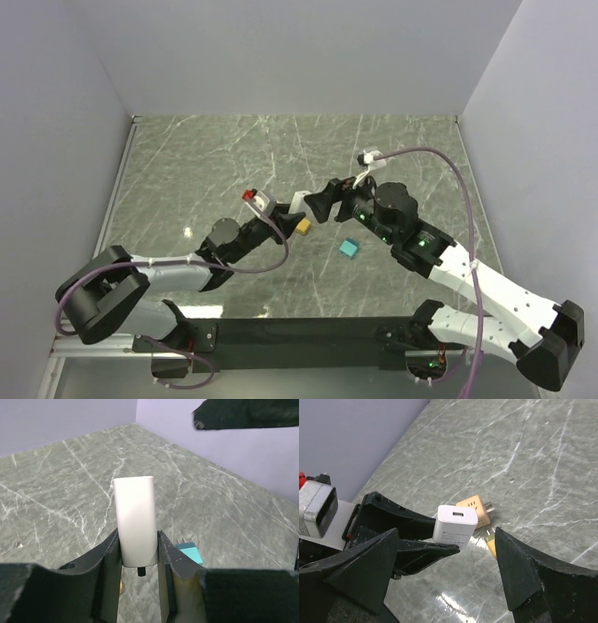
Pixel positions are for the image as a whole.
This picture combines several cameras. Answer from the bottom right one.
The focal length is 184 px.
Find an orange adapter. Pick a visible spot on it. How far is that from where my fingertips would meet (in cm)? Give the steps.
Where the fingertips would meet: pixel (445, 532), depth: about 14.9 cm
Orange adapter: pixel (474, 511), depth: about 21.5 cm
Ahead = object depth - fingertip depth = 21.5 - 14.9 = 6.6 cm
Right of the fingertips: about 3.1 cm
Down from the fingertips: about -1.7 cm
Distance = sqrt(ahead^2 + right^2 + down^2) = sqrt(6.6^2 + 3.1^2 + (-1.7)^2) = 7.5 cm
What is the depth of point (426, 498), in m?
0.538
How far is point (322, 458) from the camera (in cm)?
60.6
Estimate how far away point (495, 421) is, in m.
0.565
